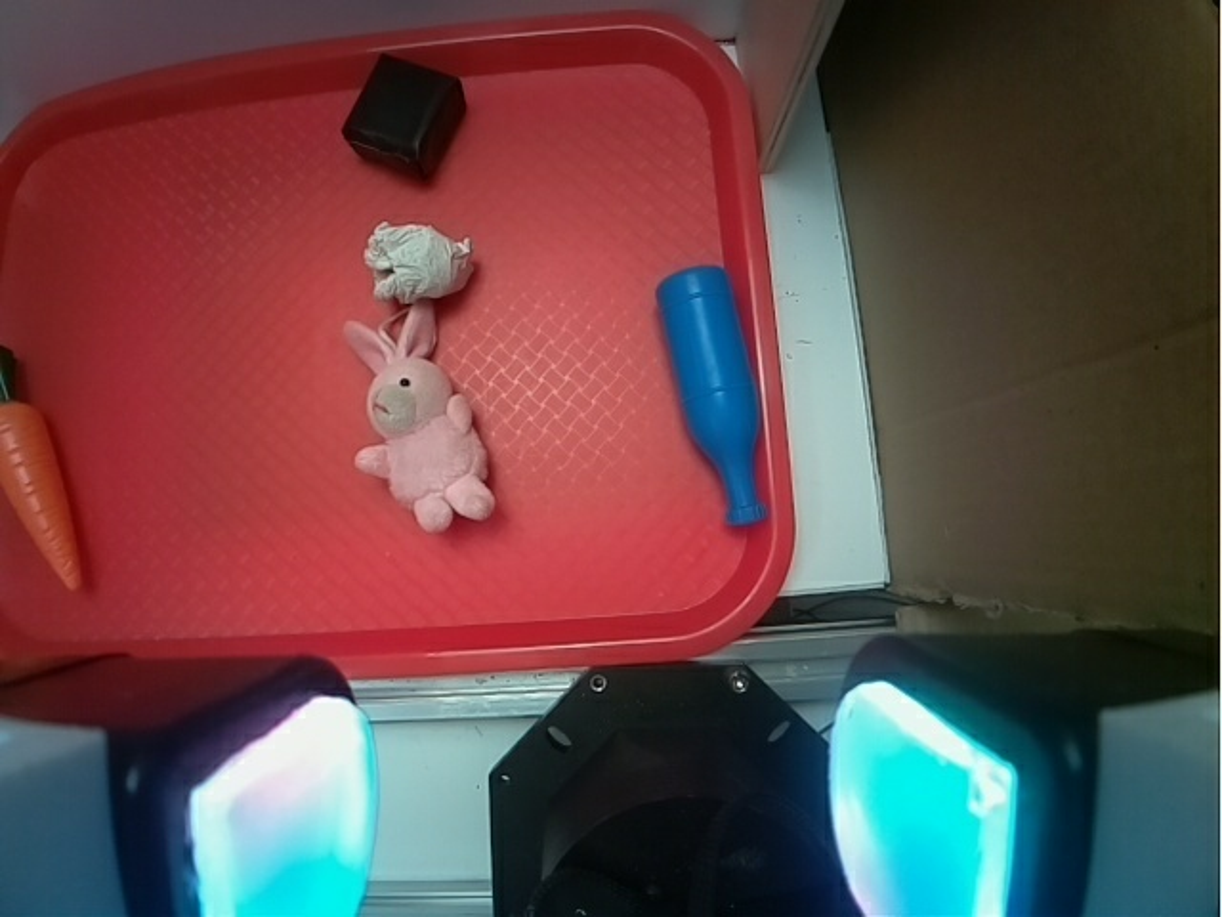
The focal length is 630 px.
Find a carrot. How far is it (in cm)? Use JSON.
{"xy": [33, 488], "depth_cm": 26.8}
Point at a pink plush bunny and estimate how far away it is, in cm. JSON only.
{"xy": [421, 428], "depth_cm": 25.4}
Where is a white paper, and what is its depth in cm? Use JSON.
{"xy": [417, 258], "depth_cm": 26.0}
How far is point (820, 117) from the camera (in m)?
0.30
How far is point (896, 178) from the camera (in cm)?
24.0
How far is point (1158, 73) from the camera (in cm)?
11.5
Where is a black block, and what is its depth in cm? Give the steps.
Location: (405, 117)
Edge pixels: (382, 163), (429, 69)
Size in pixels = sqrt((429 - 382)^2 + (163 - 69)^2) = 105 px
Physical size ≈ 4.9 cm
Distance from the camera = focal length * physical size / size in pixels = 630 * 4.9 / 105 = 29.4 cm
